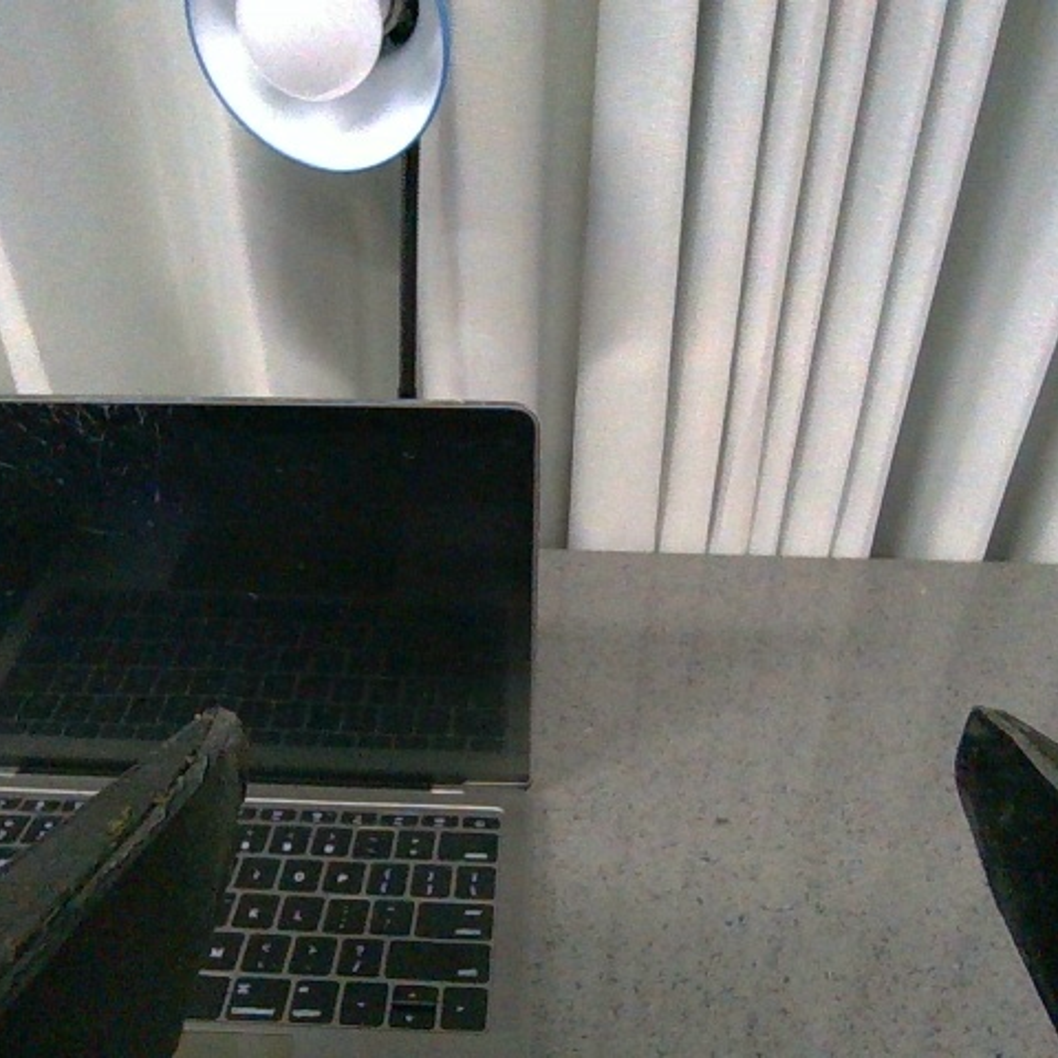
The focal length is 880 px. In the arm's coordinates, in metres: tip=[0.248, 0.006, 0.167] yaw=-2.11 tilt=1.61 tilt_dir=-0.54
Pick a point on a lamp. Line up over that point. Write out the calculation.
Lamp: at (318, 67)
Where the gripper would land: below the image
Gap right in the image ≈ -0.087 m
Gap up in the image ≈ 0.328 m
Image right, in the arm's axes = (cos(yaw), sin(yaw)) = (cos(-2.11), sin(-2.11)) = (-0.513, -0.858)
Image up, in the arm's axes = (-sin(yaw), cos(yaw)) = (0.858, -0.513)
Move = gap right · image right + gap up · image up = -0.087 · (-0.513, -0.858) + 0.328 · (0.858, -0.513) = (0.326, -0.094) m
Target = tip + move = (0.248, 0.006) + (0.326, -0.094) = (0.574, -0.088) m
Length of the move = √(0.326² + (-0.094)²) = 0.339 m
Lined up already (within 0.02 m)? 0.339 ≥ 0.02, so no
